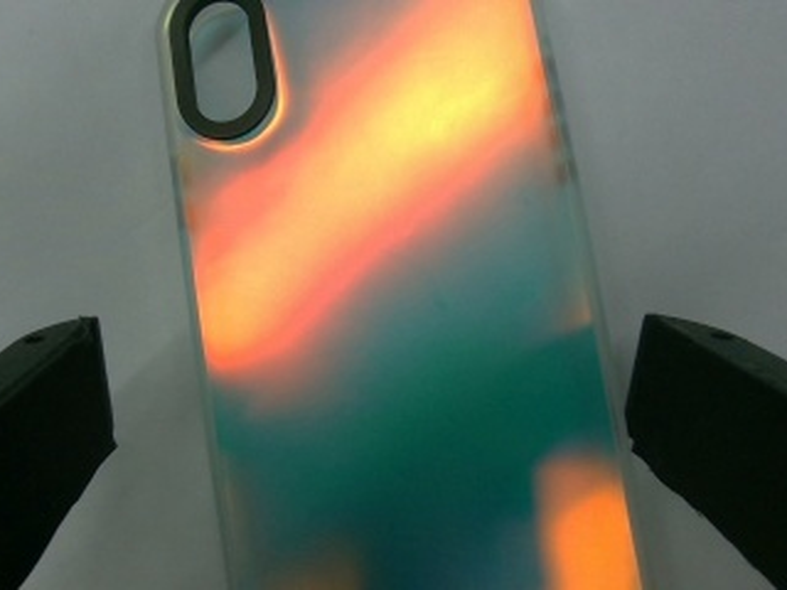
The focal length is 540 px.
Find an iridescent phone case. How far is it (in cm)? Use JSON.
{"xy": [414, 436], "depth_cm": 9.4}
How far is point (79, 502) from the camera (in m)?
0.116
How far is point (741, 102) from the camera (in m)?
0.105
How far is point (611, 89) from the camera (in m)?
0.109
